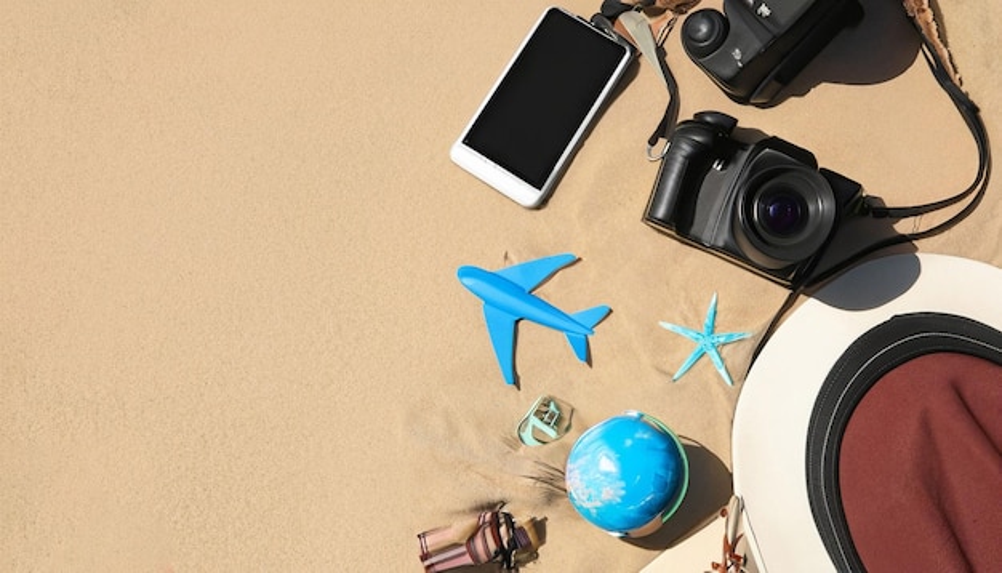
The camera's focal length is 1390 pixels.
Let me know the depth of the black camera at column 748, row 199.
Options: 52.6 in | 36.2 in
36.2 in
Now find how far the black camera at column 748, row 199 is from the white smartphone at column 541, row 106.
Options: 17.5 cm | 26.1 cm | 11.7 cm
17.5 cm
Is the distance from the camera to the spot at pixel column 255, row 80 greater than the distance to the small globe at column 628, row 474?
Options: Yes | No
Yes
